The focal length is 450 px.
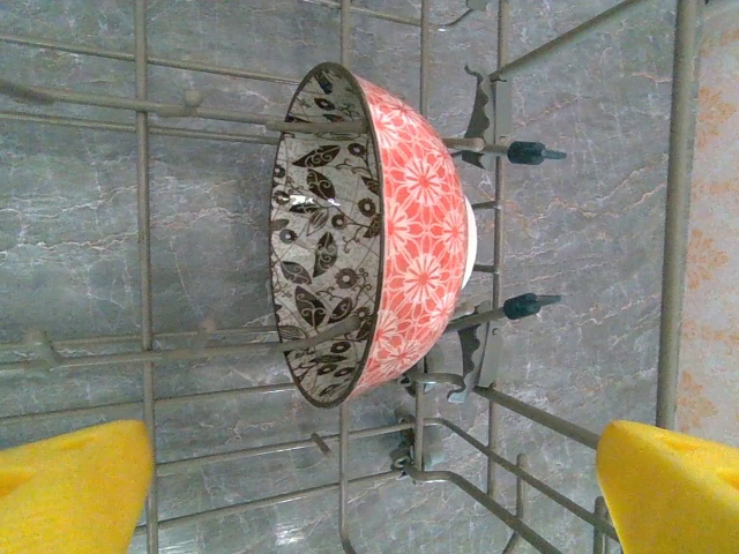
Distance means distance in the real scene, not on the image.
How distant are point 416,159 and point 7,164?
7.35 inches

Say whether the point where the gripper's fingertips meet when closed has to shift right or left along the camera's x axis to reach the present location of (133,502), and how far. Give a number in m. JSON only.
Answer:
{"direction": "left", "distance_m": 0.047}

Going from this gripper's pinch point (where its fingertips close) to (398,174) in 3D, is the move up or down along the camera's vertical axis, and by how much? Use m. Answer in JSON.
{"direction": "up", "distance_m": 0.060}

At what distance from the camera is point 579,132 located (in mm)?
333

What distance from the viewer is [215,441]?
0.235 m

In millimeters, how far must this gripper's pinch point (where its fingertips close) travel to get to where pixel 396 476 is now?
167

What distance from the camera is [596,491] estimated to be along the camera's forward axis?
35.5 cm

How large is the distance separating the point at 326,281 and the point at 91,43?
0.154 m

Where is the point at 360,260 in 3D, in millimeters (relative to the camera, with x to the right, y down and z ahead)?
(-6, -6, 212)

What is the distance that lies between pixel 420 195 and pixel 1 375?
196mm

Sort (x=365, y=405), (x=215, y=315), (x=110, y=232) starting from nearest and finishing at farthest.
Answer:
(x=110, y=232) < (x=215, y=315) < (x=365, y=405)

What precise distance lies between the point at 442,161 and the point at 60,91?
0.183 metres

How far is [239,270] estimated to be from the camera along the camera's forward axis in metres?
0.237

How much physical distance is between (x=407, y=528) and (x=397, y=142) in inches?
10.12

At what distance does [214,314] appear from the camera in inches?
9.14

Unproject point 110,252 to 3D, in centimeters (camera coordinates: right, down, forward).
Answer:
(-12.5, -1.0, 21.2)

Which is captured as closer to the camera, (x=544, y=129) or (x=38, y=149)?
(x=38, y=149)

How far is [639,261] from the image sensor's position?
0.367 metres

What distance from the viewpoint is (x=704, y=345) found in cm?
43.3

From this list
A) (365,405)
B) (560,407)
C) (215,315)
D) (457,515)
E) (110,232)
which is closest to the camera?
(110,232)

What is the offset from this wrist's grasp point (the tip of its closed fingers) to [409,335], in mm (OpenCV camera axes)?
(10, -18, 34)

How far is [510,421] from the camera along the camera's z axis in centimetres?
31.6

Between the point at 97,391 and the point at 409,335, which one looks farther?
the point at 97,391

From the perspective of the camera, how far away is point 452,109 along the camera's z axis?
11.30 inches

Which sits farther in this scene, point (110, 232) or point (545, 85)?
point (545, 85)

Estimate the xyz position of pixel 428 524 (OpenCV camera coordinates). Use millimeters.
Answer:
(36, 163, 291)

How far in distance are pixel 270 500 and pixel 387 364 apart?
15.9 centimetres
